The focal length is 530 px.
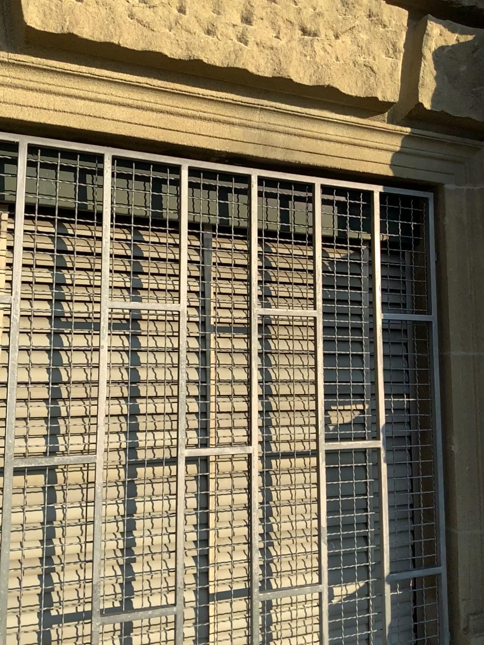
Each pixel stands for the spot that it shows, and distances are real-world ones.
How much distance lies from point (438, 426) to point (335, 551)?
472mm

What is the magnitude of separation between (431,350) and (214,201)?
0.77 metres

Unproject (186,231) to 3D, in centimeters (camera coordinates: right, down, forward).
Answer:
(-15, -23, 147)

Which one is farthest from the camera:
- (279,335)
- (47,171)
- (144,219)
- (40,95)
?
(279,335)

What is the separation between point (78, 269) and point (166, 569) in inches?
31.6

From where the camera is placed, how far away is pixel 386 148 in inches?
61.4

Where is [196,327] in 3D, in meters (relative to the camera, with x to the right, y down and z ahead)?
(-0.12, 0.03, 1.48)

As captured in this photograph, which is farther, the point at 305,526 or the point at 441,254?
the point at 441,254

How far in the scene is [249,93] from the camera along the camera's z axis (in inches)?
54.4

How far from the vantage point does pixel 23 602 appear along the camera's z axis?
127 cm

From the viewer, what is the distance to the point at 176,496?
55.4 inches

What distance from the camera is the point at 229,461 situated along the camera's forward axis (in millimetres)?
1473

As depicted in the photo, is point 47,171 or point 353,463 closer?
point 47,171

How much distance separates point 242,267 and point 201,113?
424 mm

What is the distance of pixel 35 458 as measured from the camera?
1.30 meters

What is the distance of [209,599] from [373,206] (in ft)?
3.90

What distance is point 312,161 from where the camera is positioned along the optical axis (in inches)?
58.5

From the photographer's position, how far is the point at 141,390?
1.40 metres

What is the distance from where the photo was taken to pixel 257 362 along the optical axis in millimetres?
1528

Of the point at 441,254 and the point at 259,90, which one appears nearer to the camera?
the point at 259,90

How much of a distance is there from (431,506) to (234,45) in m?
1.40

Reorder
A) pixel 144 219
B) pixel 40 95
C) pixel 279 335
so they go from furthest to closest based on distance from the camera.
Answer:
pixel 279 335
pixel 144 219
pixel 40 95

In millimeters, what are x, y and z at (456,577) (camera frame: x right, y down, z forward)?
(606, 737, 1506)
